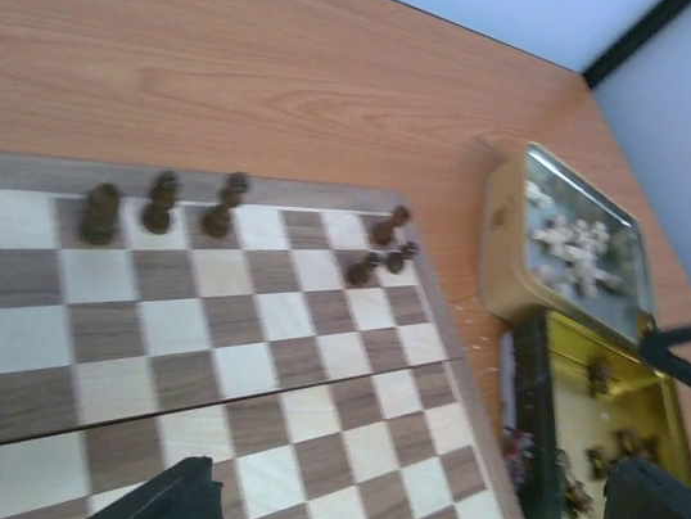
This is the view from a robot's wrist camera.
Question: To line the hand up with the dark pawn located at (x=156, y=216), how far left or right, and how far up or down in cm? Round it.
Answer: left 14, up 0

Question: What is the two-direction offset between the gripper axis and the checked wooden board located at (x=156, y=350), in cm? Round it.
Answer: left 13, down 5

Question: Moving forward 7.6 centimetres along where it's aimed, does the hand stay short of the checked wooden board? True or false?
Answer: true

